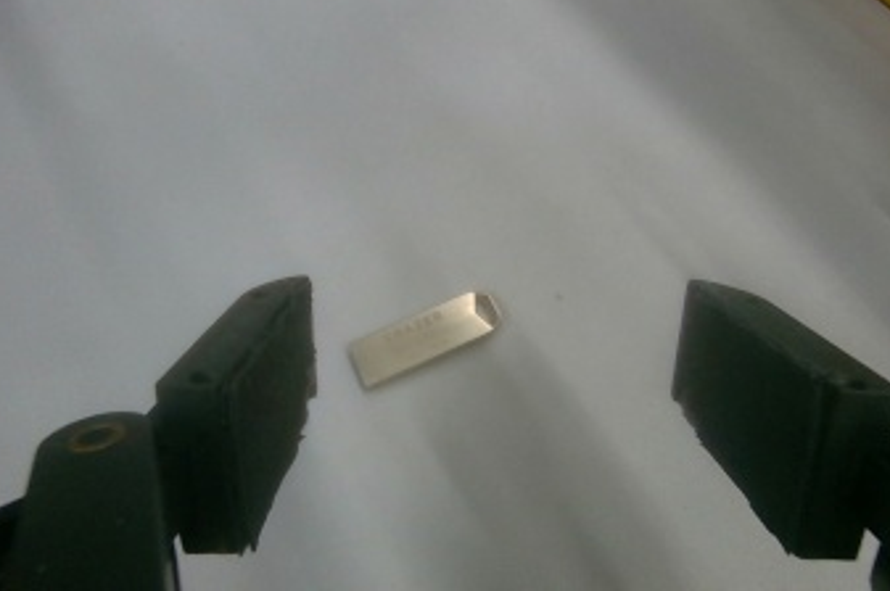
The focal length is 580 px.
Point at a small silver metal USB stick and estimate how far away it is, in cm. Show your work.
Pixel: (426, 339)
Endpoints: (353, 368), (496, 305)
Span in the image = sqrt((496 - 353)^2 + (368 - 305)^2) = 156 px
Physical span ≈ 3.9 cm
Distance = focal length * physical span / span in the image = 580 * 3.9 / 156 = 14.5 cm
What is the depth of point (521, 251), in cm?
15.4
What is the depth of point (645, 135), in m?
0.168
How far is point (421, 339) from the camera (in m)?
0.145
